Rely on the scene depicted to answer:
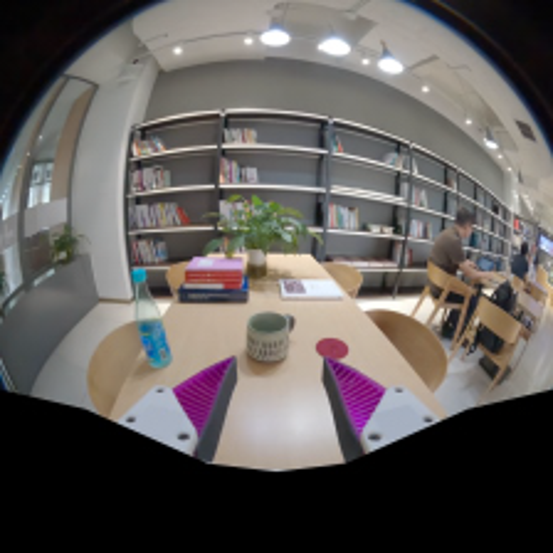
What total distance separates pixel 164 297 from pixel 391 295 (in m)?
2.861

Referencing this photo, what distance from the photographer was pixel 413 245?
8.615 feet

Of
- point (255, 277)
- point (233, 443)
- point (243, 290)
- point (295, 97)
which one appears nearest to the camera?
point (233, 443)

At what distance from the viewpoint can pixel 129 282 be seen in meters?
2.095

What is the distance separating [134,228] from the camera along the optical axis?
2043mm

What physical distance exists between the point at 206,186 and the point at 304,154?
1103mm

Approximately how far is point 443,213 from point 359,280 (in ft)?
7.935

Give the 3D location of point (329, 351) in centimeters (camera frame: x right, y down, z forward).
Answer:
(13.1, 19.2, 51.1)

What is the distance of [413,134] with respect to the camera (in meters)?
2.067

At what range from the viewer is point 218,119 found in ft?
5.970

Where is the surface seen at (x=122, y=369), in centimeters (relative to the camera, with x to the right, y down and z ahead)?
(-48.1, 28.9, 48.6)

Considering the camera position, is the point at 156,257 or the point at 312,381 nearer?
the point at 312,381

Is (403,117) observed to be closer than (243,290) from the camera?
No

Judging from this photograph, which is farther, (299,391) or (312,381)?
(312,381)

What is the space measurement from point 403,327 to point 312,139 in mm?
2194

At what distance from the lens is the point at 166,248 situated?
7.624 ft

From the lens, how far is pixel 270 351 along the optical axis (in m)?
0.451

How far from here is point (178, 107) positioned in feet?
5.667

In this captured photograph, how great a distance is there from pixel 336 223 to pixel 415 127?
2107 millimetres

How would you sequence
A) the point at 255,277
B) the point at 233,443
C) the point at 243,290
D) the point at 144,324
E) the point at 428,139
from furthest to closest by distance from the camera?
the point at 428,139 > the point at 255,277 > the point at 243,290 > the point at 144,324 > the point at 233,443

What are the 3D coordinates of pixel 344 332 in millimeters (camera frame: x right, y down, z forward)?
(197, 166, 601)

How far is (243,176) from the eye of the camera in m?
2.027

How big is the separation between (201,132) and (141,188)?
35.42 inches
